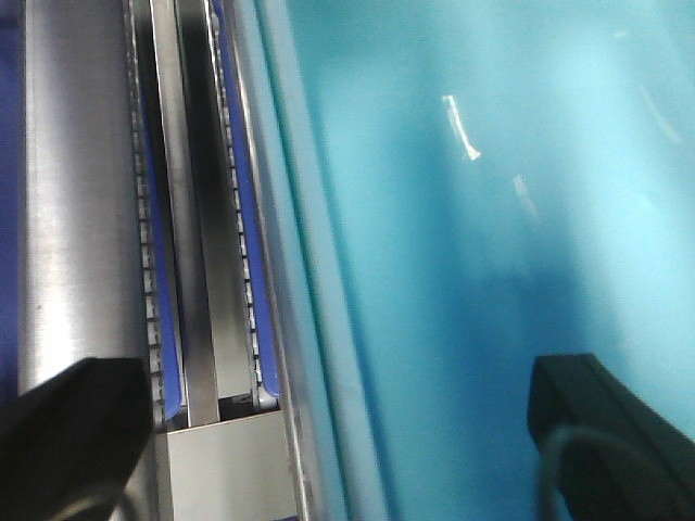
pale teal panel position in the image: 489,217
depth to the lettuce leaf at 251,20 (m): not in view
